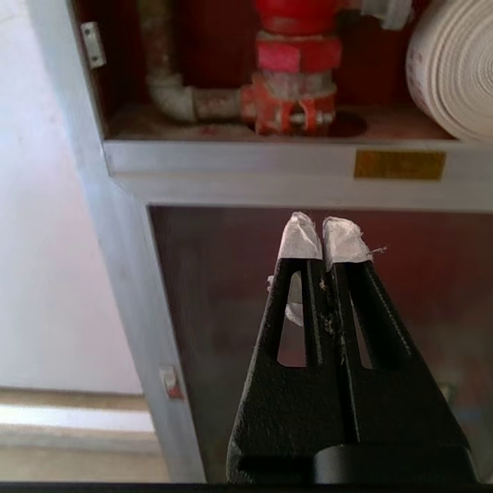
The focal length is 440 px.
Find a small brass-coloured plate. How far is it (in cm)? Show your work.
Location: (399, 163)
Endpoints: (354, 164), (446, 165)
Size in pixels = sqrt((446 - 354)^2 + (165 - 164)^2) = 92 px
Real size ≈ 9.6 cm
Depth = focal length * real size / size in pixels = 440 * 9.6 / 92 = 45.9 cm
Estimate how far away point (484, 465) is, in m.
0.833
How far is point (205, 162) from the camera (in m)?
0.475
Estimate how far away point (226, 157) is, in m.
0.470
